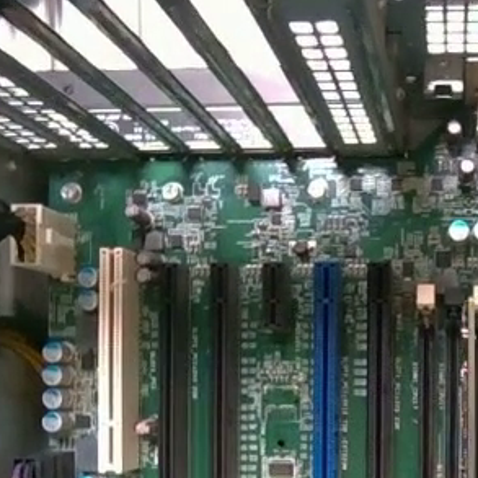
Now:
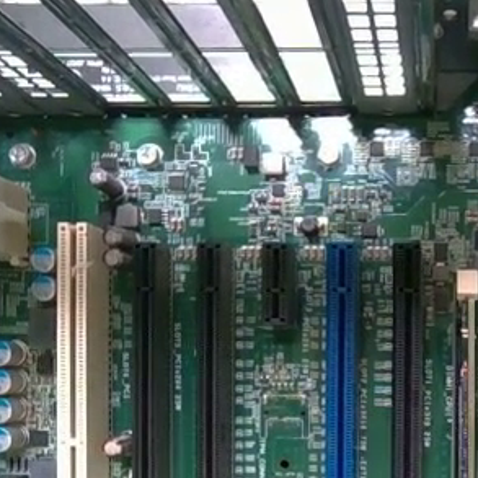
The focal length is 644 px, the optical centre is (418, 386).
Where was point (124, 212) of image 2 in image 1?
[152, 238]
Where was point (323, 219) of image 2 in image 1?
[312, 242]
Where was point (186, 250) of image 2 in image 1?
[202, 268]
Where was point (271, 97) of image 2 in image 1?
[269, 144]
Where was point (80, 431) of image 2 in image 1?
[117, 415]
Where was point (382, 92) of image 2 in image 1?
[357, 140]
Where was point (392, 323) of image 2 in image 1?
[366, 328]
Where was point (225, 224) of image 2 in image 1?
[233, 247]
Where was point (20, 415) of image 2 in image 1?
[68, 402]
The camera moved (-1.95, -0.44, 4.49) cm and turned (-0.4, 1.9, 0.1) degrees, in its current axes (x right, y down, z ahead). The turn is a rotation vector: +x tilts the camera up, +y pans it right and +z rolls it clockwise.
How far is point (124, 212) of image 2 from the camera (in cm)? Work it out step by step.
In image 1: (152, 238)
Lens distortion: small
With the camera's turn undone = (152, 238) rotated by (0.4, -1.9, -0.1) degrees = (126, 232)
Shift in y = 232 - 212 = 20 px
Pixels from centre = 232 - 386 = -154 px
Depth = (focal length * move down - pixels from centre * move ahead) / shift = (644 * (-0.44) - (-154) * 4.49) / 20 = (-283.36 - (-691.46)) / 20 = 408.1 / 20 = 20.4 cm
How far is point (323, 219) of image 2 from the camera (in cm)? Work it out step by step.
In image 1: (312, 242)
Lens distortion: small
With the camera's turn undone = (312, 242) rotated by (0.4, -1.9, -0.1) degrees = (289, 237)
Shift in x = 289 - 323 = -34 px
Pixels from centre = 289 - 418 = -129 px
Depth = (focal length * move right - pixels from centre * move ahead) / shift = (644 * (-1.95) - (-129) * 4.49) / (-34) = (-1255.8 - (-579.21)) / (-34) = -676.59 / (-34) = 19.9 cm
